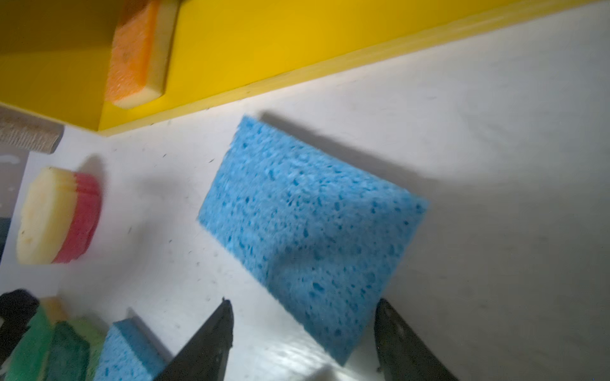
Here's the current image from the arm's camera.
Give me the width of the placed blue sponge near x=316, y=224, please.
2.9 in
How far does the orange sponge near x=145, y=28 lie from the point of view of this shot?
7.5 in
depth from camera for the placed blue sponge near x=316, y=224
4.2 in
